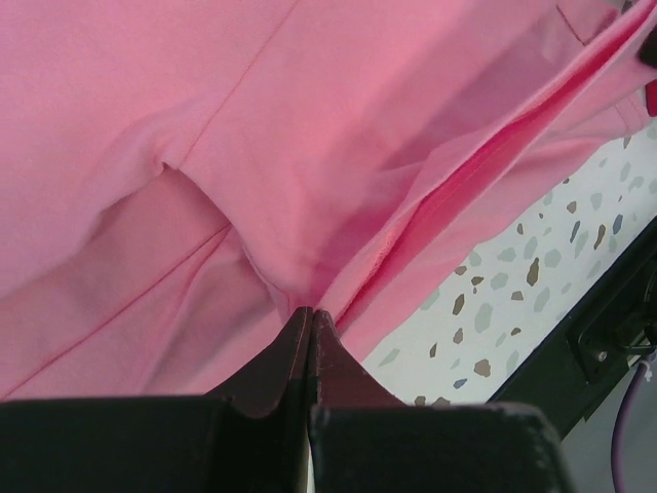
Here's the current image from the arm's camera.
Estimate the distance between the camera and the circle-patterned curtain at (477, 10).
I don't see any circle-patterned curtain in this image.

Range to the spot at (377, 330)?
Relative to the camera, the spot at (377, 330) sits at a depth of 21.0 cm.

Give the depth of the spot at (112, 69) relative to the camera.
The depth of the spot at (112, 69) is 13.2 cm.

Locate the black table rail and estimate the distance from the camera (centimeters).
(606, 308), 31.2 cm

